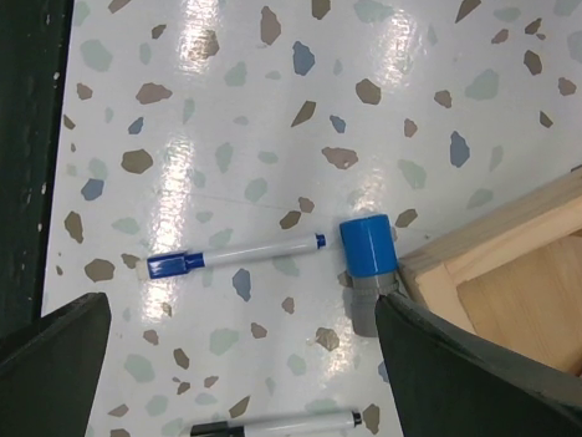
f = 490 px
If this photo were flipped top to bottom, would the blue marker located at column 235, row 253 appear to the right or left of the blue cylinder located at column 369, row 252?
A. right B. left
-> B
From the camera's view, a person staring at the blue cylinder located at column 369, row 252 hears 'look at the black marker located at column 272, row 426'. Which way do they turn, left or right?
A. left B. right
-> A
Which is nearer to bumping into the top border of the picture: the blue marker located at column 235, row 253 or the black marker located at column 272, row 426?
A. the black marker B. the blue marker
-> B
